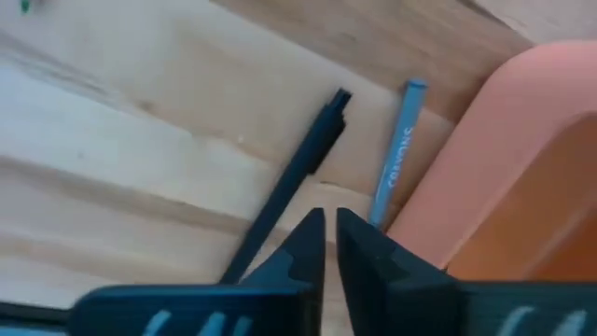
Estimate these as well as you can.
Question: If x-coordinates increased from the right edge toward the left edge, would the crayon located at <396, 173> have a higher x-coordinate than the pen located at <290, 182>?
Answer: No

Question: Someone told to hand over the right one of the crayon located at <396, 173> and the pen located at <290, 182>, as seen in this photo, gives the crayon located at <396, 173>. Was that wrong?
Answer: No

